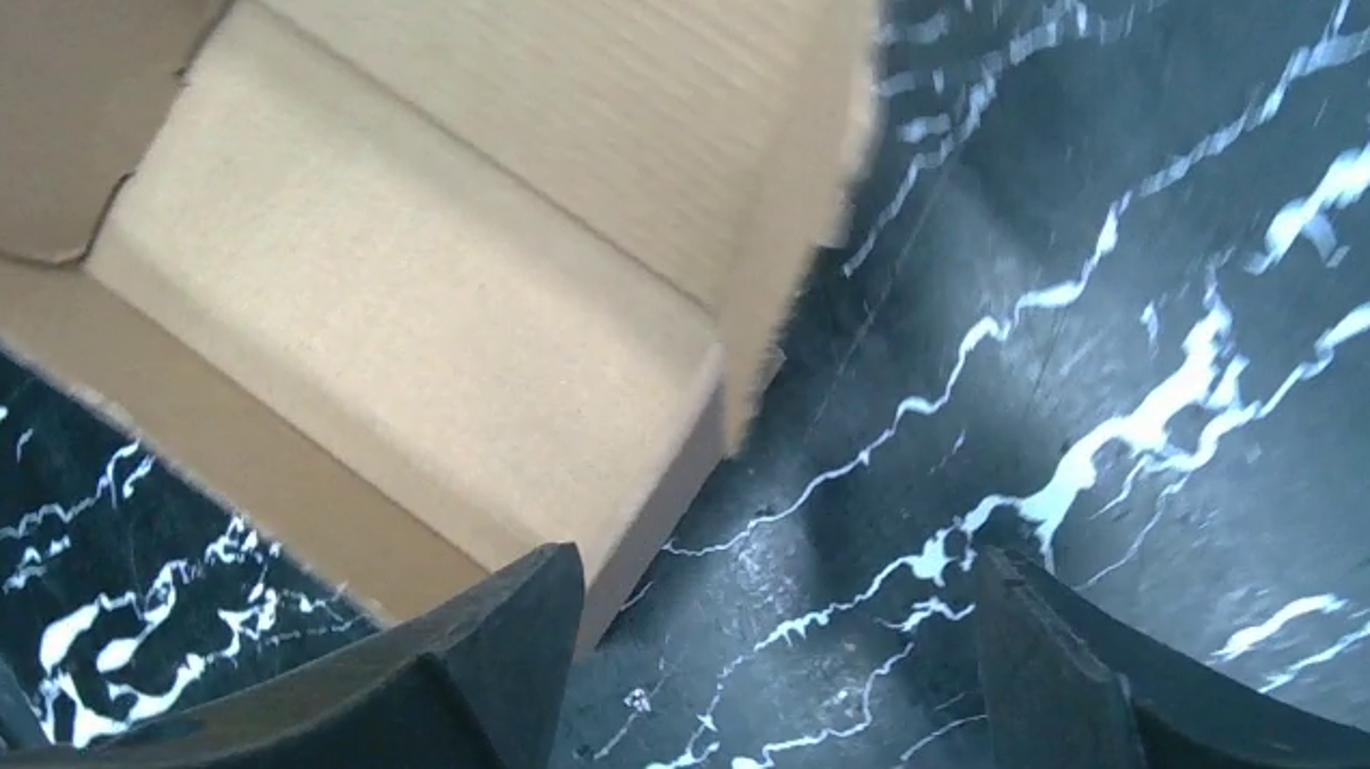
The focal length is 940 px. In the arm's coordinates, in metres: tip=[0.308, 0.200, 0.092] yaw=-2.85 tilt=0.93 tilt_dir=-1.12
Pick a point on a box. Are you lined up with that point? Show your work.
Box: at (378, 197)
Spot straight below the gripper: (850, 542)
Gap right in the picture ≈ -0.119 m
Gap up in the picture ≈ 0.089 m
Picture right, in the arm's axes = (cos(yaw), sin(yaw)) = (cos(-2.85), sin(-2.85)) = (-0.958, -0.287)
Picture up, in the arm's axes = (-sin(yaw), cos(yaw)) = (0.287, -0.958)
Move = gap right × picture right + gap up × picture up = -0.119 × (-0.958, -0.287) + 0.089 × (0.287, -0.958) = (0.140, -0.051) m
Target = tip + move = (0.308, 0.200) + (0.140, -0.051) = (0.448, 0.149) m
Distance to move = √(0.140² + (-0.051)²) = 0.149 m
Lined up (within 0.02 m)? 0.149 ≥ 0.02, so no
